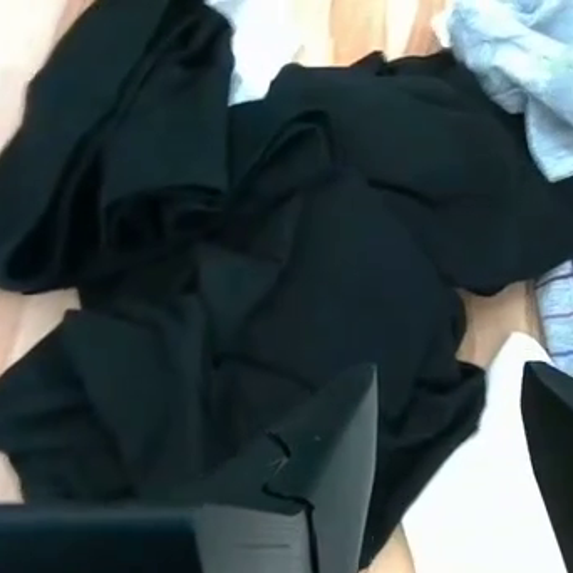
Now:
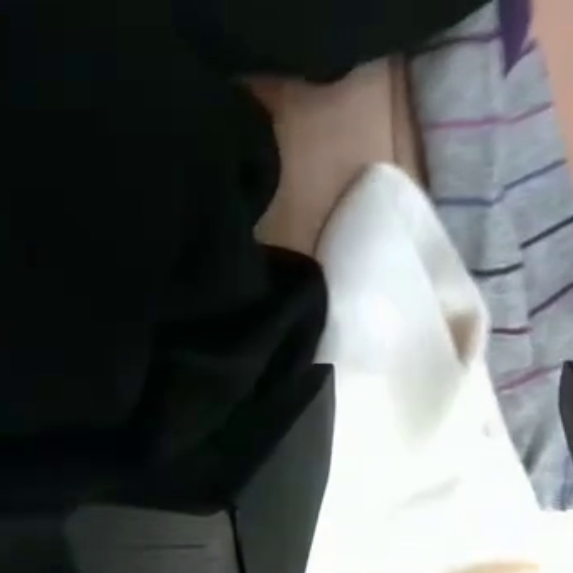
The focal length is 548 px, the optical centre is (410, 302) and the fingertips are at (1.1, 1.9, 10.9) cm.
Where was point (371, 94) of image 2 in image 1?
[515, 307]
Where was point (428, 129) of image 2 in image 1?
[544, 320]
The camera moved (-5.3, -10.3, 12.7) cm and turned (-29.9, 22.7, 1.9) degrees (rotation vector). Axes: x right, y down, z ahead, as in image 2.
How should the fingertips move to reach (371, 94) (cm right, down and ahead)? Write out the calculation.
In image 1: (515, 307)
Lens distortion: small
Without the rotation = (515, 307) rotated by (29.9, -22.7, -1.9) degrees = (283, -12)
Shift in y = -12 − 94 = -106 px
Pixels from centre = -12 − 302 = -314 px
Depth = (focal length × move down − pixels from centre × move ahead) / shift = (548 × (-10.3) − (-314) × 12.7) / (-106) = (-5644.4 − (-3987.8)) / (-106) = -1656.6 / (-106) = 15.6 cm
Right of the camera = (x − centre x) × depth / focal length = (371 − 410) × 15.6 / 548 = -1.1 cm
Down from the camera = (y − centre y) × depth / focal length = (94 − 302) × 15.6 / 548 = -5.9 cm
Offset = (right, down, depth) − fingertips = (-1.1, -5.9, 15.6) − (1.1, 1.9, 10.9) = (-2.2, -7.8, 4.7) cm
Would closing now pinch that exact spot? no
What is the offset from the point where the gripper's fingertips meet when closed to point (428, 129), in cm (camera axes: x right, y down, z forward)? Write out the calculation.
In image 1: (544, 320)
Lens distortion: small
Without the rotation = (544, 320) rotated by (29.9, -22.7, -1.9) degrees = (316, 7)
Shift in y = 7 − 129 = -122 px
Pixels from centre = 7 − 302 = -295 px
Depth = (focal length × move down − pixels from centre × move ahead) / shift = (548 × (-10.3) − (-295) × 12.7) / (-122) = (-5644.4 − (-3746.5)) / (-122) = -1897.9 / (-122) = 15.6 cm
Right of the camera = (x − centre x) × depth / focal length = (428 − 410) × 15.6 / 548 = 0.5 cm
Down from the camera = (y − centre y) × depth / focal length = (129 − 302) × 15.6 / 548 = -4.9 cm
Offset = (right, down, depth) − fingertips = (0.5, -4.9, 15.6) − (1.1, 1.9, 10.9) = (-0.6, -6.8, 4.7) cm
Would closing now pinch that exact spot? no
